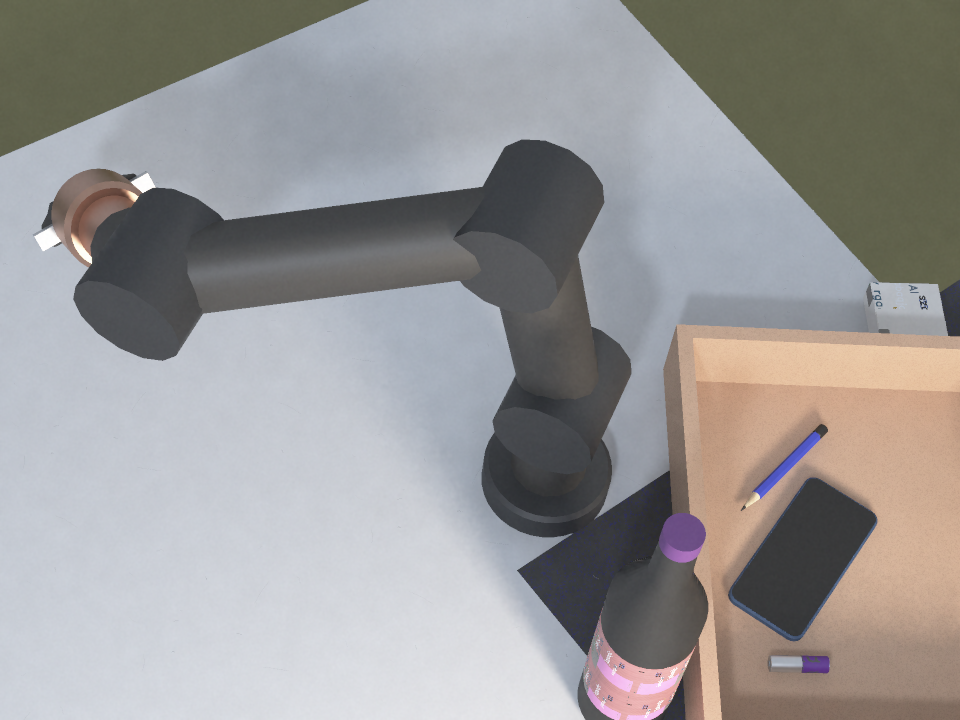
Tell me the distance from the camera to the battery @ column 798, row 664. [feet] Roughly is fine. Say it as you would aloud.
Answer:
Five feet
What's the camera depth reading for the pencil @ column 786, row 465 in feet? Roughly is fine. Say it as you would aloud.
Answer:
Five feet
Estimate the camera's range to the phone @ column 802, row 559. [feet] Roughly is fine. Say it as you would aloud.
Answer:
Five feet
